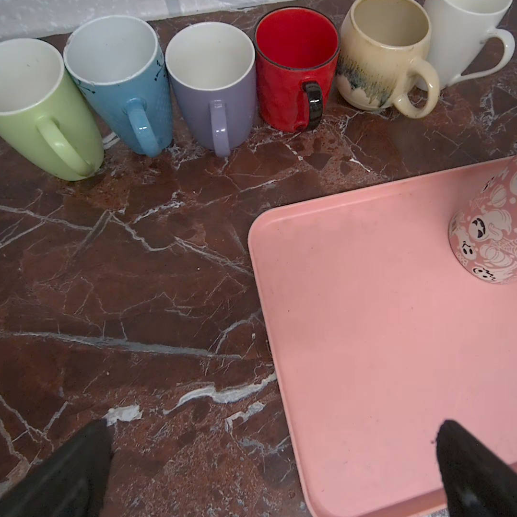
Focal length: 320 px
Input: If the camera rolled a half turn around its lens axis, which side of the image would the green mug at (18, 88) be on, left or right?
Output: right
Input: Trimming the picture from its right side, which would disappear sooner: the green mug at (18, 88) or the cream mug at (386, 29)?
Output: the cream mug
